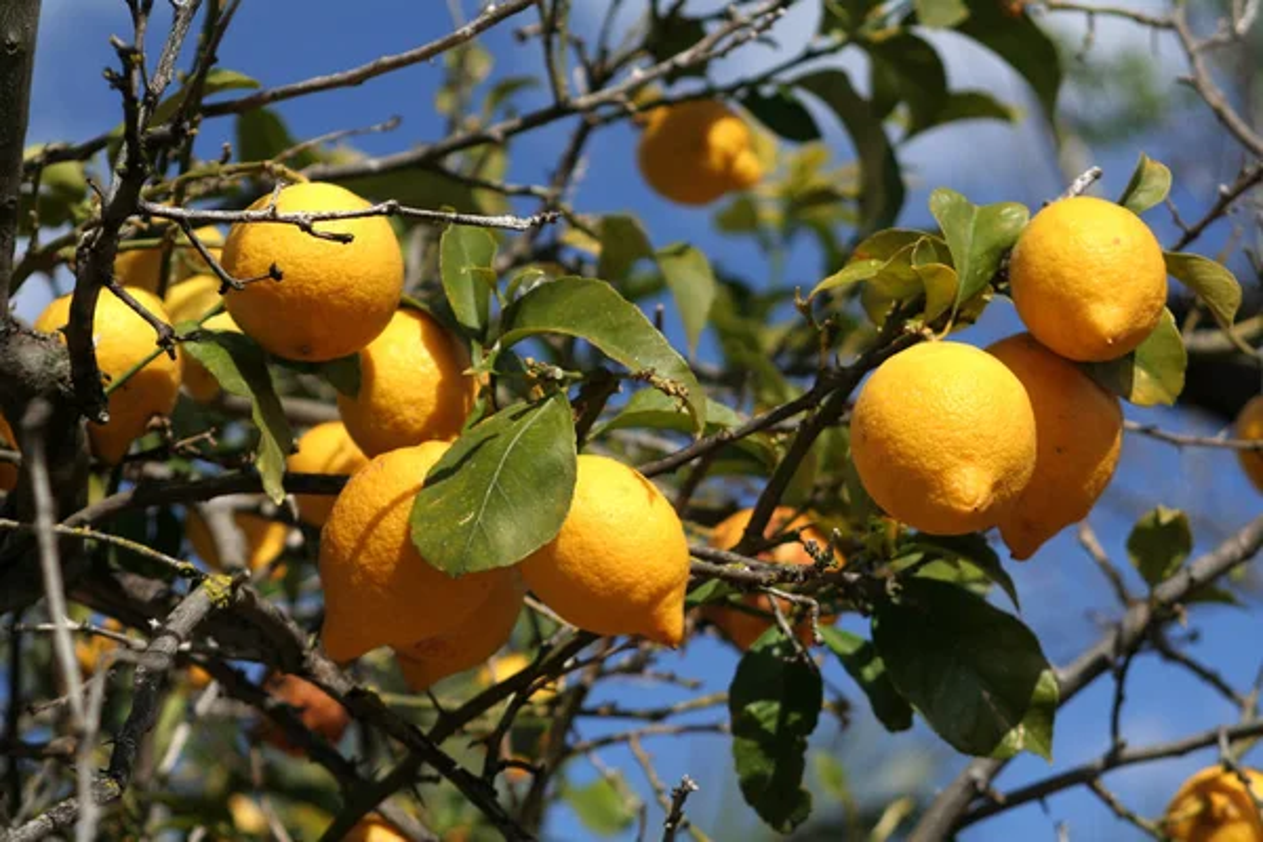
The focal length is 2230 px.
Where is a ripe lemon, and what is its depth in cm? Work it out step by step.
Pixel: (1059, 445)
Opposite edges: (1055, 533), (1059, 356)
Span in the image = √((1059 − 1055)² + (533 − 356)²) = 177 px
Physical span ≈ 6.6 cm
Depth = focal length × physical span / span in the image = 2230 × 6.6 / 177 = 83.2 cm
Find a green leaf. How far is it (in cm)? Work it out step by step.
Pixel: (605, 333)
Opposite edges: (527, 293), (704, 394)
Span in the image = √((704 − 527)² + (394 − 293)²) = 204 px
Physical span ≈ 7.6 cm
Depth = focal length × physical span / span in the image = 2230 × 7.6 / 204 = 83.1 cm
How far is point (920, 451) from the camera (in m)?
0.78
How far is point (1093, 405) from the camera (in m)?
0.83
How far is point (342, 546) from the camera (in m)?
0.80
